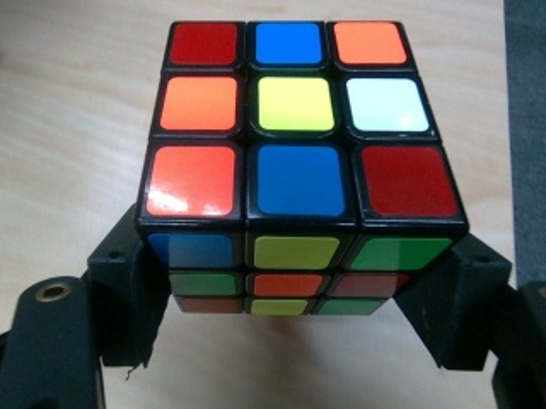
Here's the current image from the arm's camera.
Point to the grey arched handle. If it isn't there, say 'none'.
none
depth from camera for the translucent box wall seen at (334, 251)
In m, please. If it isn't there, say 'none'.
none
